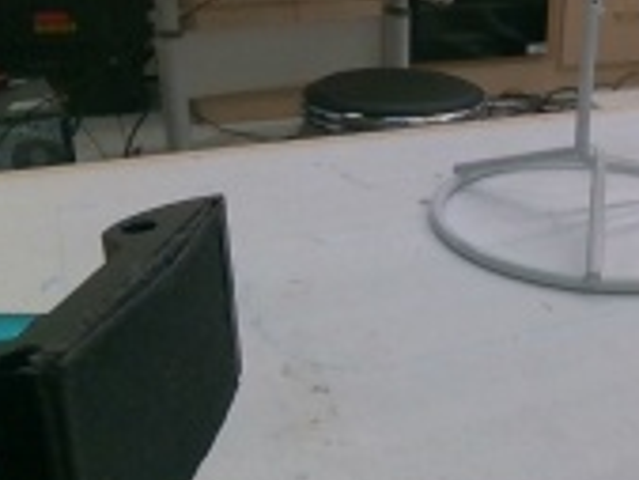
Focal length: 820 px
nearest to cam (the spot at (591, 338)|the spot at (168, 43)): the spot at (591, 338)
the spot at (621, 62) distance from viewpoint: 263.2 cm
range the spot at (353, 368) to the spot at (353, 17): 212.3 cm
farther-by the spot at (353, 17) vs the spot at (595, 251): 196.9 cm
